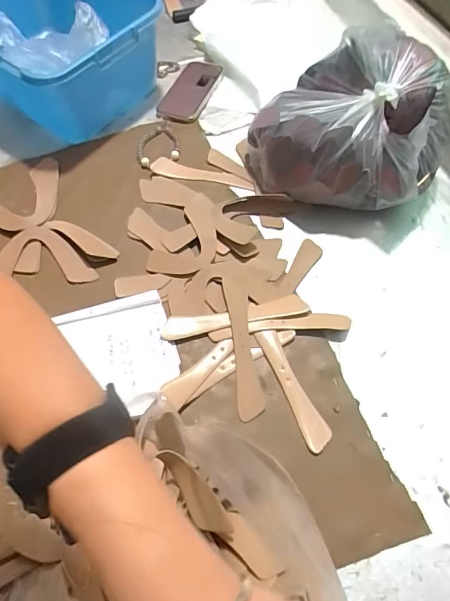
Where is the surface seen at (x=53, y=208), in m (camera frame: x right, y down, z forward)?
(-0.266, -0.142, 0.648)

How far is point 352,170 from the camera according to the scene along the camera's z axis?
57.0 cm

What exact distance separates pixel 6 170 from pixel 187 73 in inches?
14.97

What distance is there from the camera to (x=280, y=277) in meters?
0.604

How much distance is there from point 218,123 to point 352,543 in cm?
66.4

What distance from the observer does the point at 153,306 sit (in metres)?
0.566

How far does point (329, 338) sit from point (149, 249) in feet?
0.936

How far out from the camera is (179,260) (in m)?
0.607

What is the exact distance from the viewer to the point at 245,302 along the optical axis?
579 mm

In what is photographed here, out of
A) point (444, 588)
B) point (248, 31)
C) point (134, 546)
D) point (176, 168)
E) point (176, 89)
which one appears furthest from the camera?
point (248, 31)

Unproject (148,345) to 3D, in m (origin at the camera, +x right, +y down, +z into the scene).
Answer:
(-0.099, 0.058, 0.543)

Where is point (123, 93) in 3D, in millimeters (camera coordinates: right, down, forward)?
(-175, -355, 724)

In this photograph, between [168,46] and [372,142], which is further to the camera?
[168,46]

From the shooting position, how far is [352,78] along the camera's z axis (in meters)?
0.601

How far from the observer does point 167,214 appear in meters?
0.655

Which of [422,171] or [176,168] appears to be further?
[176,168]

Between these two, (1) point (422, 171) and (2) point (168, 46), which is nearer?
(1) point (422, 171)

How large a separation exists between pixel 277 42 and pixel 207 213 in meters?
0.506

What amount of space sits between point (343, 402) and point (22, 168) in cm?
61.0

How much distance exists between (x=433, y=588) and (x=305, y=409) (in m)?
0.214

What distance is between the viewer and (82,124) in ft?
2.459

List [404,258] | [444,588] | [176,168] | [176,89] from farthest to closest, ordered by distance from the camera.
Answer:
[176,89] > [176,168] > [404,258] > [444,588]

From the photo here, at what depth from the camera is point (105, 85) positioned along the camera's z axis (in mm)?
674
